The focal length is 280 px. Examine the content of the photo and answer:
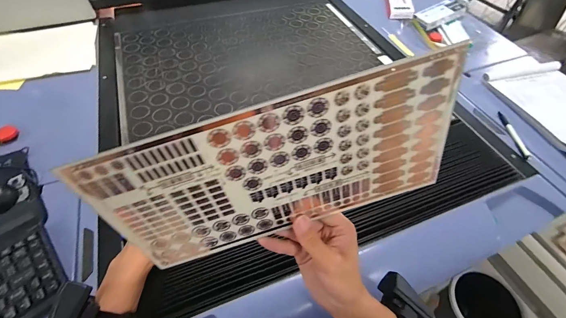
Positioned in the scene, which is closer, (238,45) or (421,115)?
(421,115)

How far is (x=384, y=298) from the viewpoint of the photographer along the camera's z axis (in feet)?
1.181

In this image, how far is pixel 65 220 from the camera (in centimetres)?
46.2

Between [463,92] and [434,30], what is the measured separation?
316mm

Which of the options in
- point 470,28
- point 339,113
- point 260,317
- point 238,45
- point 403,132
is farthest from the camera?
point 470,28

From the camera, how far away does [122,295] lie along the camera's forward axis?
0.345m

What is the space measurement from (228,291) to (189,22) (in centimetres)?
80.2

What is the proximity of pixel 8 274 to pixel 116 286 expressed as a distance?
17.7cm

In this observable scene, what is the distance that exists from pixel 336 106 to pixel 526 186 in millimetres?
522

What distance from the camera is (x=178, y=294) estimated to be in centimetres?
40.0

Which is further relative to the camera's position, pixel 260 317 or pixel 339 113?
pixel 260 317

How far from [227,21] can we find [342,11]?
389 millimetres

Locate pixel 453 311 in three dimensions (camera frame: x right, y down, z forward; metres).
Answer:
(0.643, 0.573, 1.053)

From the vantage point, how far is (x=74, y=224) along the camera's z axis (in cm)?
45.8

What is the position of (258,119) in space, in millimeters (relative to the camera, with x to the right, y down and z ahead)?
(-18, -30, 207)

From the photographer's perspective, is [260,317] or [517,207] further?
[517,207]

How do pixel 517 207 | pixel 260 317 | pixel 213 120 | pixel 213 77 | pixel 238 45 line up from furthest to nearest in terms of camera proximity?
pixel 238 45
pixel 213 77
pixel 517 207
pixel 260 317
pixel 213 120

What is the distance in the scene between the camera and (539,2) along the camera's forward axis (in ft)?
6.461

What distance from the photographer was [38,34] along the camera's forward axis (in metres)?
0.780

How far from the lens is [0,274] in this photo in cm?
38.5

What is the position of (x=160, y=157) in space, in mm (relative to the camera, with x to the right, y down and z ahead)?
(-93, -1, 210)

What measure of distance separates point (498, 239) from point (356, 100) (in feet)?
1.547

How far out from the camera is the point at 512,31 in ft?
6.887
